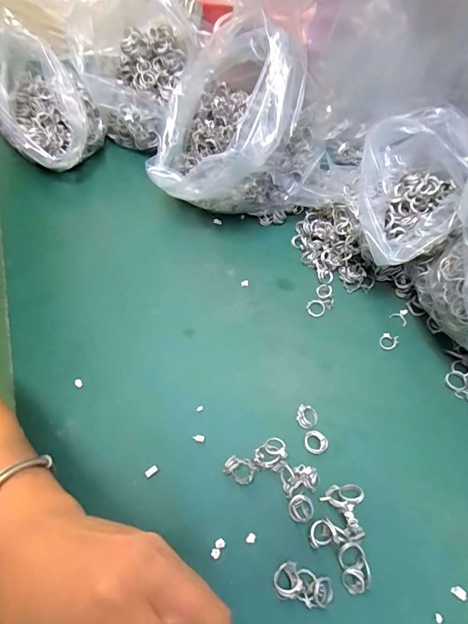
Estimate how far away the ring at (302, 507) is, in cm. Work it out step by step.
Edges: (300, 494), (300, 523)
Actual span ≈ 2.5 cm
Span in pixels = 523 - 494 = 29 px
Focal length ≈ 390 px
Distance from the camera = focal length * actual span / span in pixels = 390 * 2.5 / 29 = 33.6 cm
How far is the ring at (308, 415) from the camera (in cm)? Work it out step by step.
Edges: (306, 405), (306, 429)
Actual span ≈ 2.4 cm
Span in pixels = 429 - 405 = 24 px
Distance from the camera = focal length * actual span / span in pixels = 390 * 2.4 / 24 = 39.0 cm
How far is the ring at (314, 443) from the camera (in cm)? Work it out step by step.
Edges: (315, 430), (315, 455)
Actual span ≈ 2.4 cm
Span in pixels = 455 - 430 = 25 px
Distance from the camera = focal length * actual span / span in pixels = 390 * 2.4 / 25 = 37.4 cm
